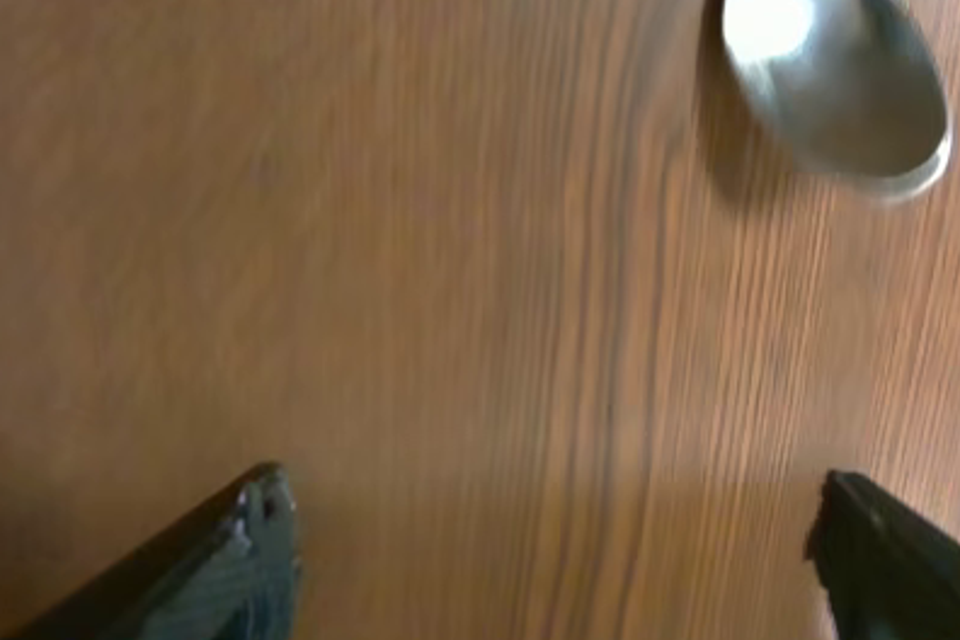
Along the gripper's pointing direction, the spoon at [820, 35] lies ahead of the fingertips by 0.11 m.
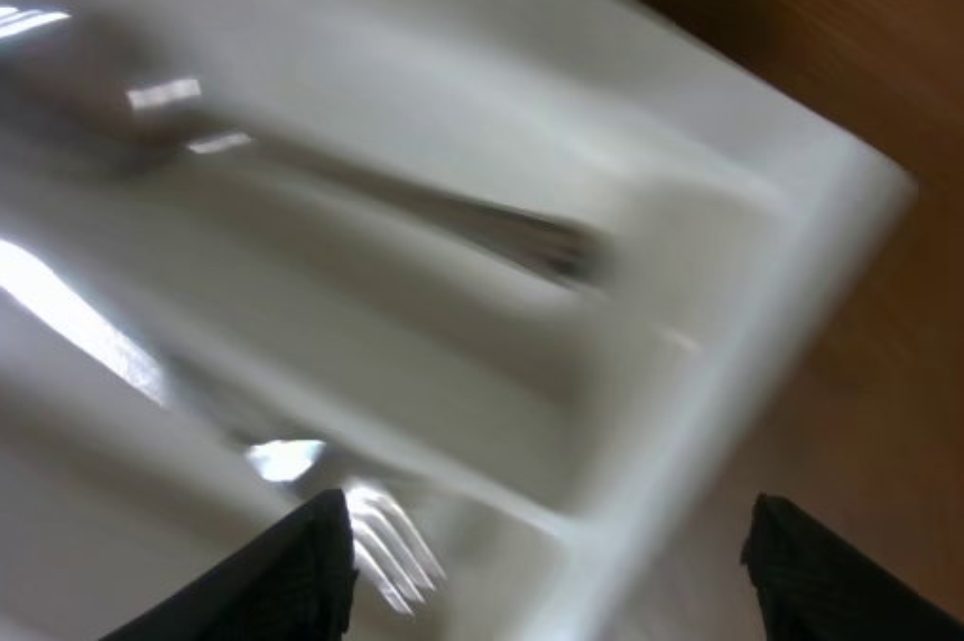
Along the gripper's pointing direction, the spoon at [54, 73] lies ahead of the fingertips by 0.12 m.
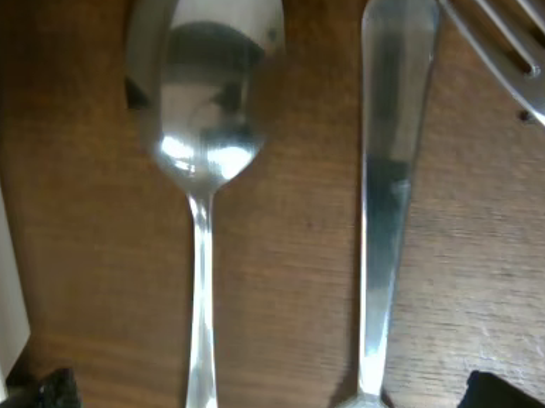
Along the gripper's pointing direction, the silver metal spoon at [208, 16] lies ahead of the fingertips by 0.06 m.
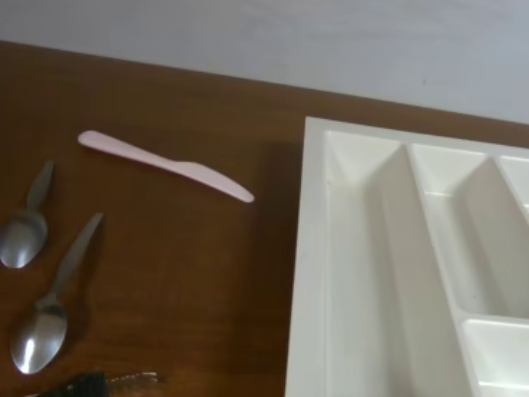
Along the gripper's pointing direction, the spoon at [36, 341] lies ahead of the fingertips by 0.13 m.
